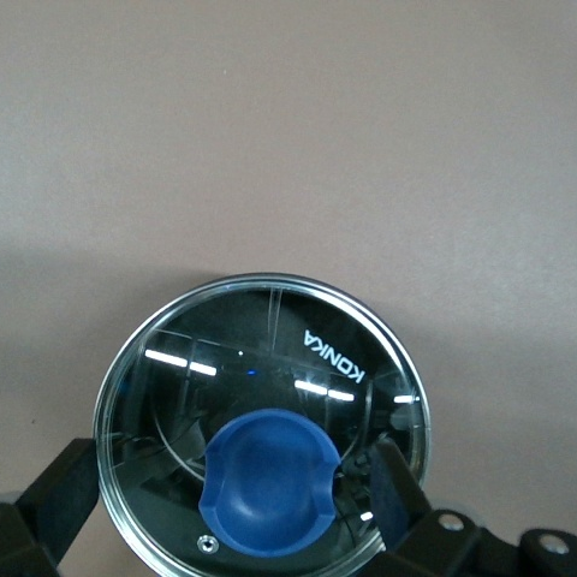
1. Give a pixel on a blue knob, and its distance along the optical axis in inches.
(271, 483), 7 inches
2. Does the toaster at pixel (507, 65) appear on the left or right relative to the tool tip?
Not visible
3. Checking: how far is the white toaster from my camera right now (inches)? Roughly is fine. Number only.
Not in the image
